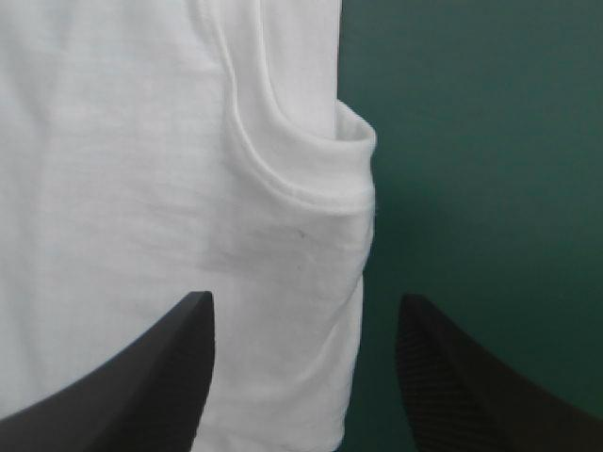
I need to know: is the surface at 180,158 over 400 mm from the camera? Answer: no
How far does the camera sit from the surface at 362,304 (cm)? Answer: about 19.5 cm
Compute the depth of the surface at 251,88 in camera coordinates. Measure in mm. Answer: about 183 mm
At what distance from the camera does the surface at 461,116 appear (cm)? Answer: about 18.1 cm
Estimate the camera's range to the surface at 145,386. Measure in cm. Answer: about 7.6 cm
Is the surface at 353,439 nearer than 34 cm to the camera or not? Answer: yes
